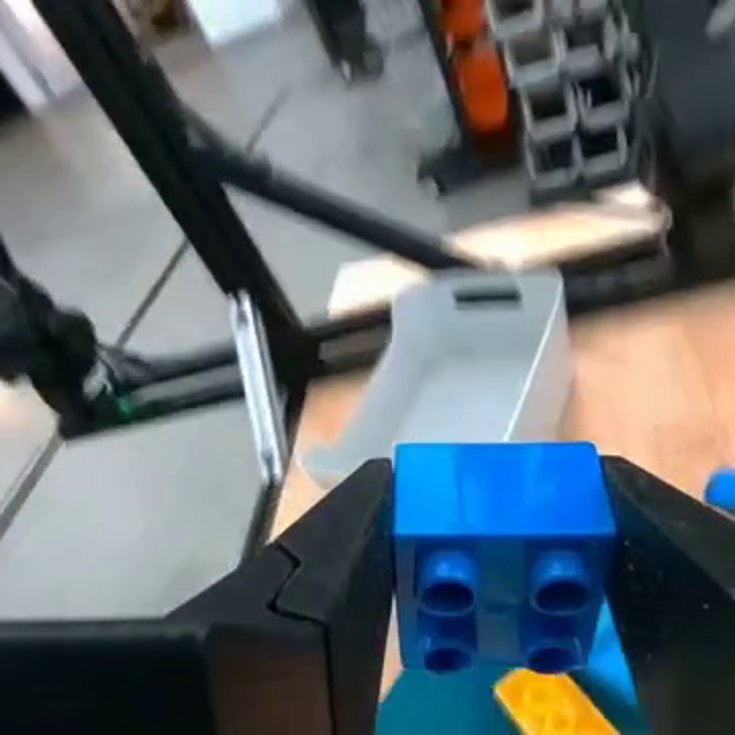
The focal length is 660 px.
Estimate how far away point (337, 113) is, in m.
3.951
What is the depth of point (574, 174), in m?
2.151
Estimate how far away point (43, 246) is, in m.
3.905
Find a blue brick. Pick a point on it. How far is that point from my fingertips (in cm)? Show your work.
Where the fingertips would meet: pixel (491, 484), depth: about 10.9 cm
Blue brick: pixel (499, 550), depth: about 8.9 cm
Ahead = object depth - fingertip depth = 8.9 - 10.9 = -2.0 cm
Right of the fingertips: about -0.1 cm
Down from the fingertips: about 0.6 cm
Straight-line distance = sqrt(ahead^2 + right^2 + down^2) = sqrt((-2.0)^2 + (-0.1)^2 + 0.6^2) = 2.1 cm
